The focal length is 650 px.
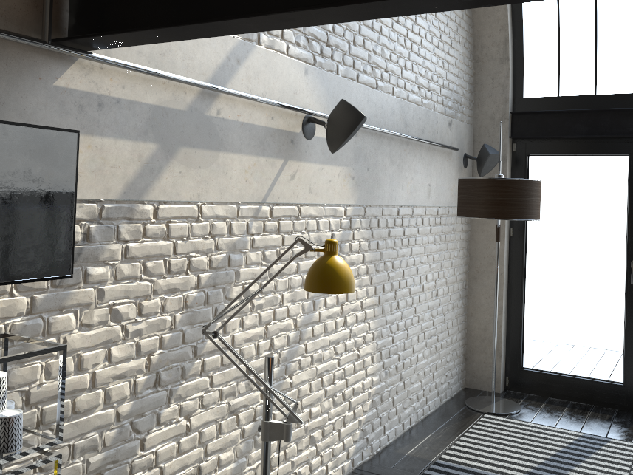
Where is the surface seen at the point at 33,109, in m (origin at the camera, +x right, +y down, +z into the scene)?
(-0.93, -0.42, 2.17)

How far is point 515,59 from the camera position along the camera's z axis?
6.04 metres

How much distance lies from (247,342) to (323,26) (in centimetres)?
182

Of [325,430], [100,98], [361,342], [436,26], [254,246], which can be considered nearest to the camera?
[100,98]

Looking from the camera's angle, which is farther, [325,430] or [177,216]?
[325,430]

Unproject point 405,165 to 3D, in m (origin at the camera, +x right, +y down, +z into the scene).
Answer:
(0.67, -0.54, 4.84)

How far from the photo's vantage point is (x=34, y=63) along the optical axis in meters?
2.15

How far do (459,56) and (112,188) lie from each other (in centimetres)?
413

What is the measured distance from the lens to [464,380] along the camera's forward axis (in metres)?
6.31

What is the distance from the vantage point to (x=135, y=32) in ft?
6.56

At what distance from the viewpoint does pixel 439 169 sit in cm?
546

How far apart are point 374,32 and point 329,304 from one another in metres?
1.83

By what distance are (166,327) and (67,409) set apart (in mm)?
521

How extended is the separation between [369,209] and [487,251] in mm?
2243

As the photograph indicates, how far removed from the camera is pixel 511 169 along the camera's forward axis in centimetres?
617

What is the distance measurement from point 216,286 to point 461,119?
141 inches

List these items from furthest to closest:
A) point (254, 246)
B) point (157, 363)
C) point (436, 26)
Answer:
1. point (436, 26)
2. point (254, 246)
3. point (157, 363)

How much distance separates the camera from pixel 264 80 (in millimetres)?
3249

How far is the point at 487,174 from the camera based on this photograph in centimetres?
615

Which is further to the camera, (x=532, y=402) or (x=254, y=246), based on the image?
(x=532, y=402)

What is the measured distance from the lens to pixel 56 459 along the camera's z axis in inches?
78.9

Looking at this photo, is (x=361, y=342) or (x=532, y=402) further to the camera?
(x=532, y=402)

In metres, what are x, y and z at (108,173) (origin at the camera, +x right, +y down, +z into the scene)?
(-0.77, -0.24, 2.46)
